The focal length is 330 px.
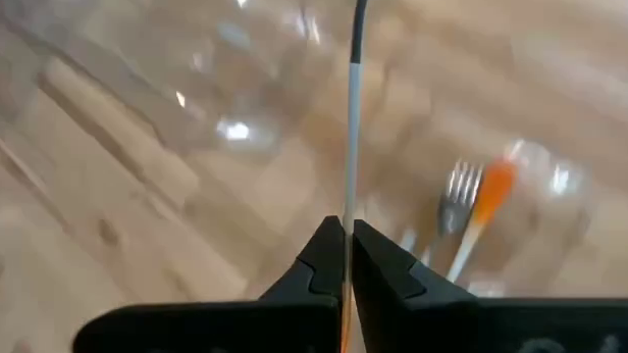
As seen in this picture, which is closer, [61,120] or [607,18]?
[607,18]

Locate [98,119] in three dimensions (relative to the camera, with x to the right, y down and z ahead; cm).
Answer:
(-24.2, -6.4, 37.3)

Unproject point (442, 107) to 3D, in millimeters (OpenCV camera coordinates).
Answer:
(106, -56, 267)

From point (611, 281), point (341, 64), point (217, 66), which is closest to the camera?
point (611, 281)

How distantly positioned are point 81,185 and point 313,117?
274 millimetres

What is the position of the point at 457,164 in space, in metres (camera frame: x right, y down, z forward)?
(0.113, -0.009, 0.258)

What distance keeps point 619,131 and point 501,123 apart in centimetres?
7.7

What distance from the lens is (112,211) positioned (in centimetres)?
35.0

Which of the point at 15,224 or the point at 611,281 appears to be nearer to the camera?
the point at 611,281

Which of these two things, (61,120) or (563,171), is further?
(61,120)

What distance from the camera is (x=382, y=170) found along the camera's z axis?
0.900ft

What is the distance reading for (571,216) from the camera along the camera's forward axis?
232 millimetres

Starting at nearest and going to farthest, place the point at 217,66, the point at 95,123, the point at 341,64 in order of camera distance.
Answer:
the point at 341,64 → the point at 217,66 → the point at 95,123

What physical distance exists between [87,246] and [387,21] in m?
0.378

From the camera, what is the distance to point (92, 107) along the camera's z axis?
37.9 cm

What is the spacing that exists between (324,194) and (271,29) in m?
0.172

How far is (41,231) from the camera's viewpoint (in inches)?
14.84

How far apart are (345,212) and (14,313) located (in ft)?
1.277

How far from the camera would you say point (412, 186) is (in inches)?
10.46

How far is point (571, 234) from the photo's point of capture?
0.756 ft

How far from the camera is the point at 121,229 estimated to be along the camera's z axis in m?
0.343

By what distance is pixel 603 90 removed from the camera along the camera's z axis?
0.235m

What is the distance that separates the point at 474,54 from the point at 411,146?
91mm
